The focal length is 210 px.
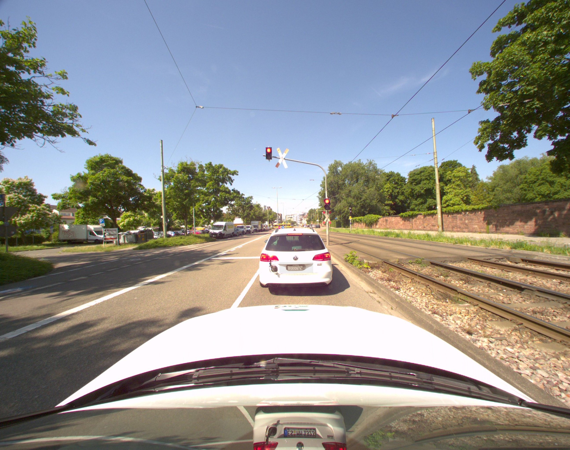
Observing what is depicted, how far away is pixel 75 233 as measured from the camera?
34.0m

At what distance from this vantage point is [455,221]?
18.9m

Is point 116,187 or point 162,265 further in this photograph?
point 116,187

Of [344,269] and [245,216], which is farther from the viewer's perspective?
[245,216]

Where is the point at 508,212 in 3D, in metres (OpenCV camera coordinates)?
(14.74, -0.73, 14.34)

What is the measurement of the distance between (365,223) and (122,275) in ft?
131

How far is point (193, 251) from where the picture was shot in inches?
551

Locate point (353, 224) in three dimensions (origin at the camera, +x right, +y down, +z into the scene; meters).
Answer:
(15.30, 0.12, 50.64)

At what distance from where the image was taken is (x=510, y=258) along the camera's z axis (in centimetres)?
746

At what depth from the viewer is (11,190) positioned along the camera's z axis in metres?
28.0

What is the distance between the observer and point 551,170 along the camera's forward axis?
11.7 metres

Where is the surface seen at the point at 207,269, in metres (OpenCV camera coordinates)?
(-2.98, 1.63, 7.77)

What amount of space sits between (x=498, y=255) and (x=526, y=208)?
894 cm

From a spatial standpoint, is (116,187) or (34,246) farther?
(34,246)

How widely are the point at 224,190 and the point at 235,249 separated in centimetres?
2044

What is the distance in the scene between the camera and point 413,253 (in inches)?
353

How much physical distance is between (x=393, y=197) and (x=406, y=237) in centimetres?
6691

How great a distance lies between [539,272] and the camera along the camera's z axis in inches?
217

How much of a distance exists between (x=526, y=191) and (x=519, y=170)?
10828 mm

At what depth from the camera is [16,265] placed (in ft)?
27.4

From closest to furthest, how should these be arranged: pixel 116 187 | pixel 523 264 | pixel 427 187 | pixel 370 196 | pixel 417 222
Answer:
pixel 523 264 → pixel 116 187 → pixel 417 222 → pixel 370 196 → pixel 427 187

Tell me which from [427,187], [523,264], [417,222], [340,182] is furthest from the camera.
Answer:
[427,187]

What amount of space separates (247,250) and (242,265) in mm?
4921
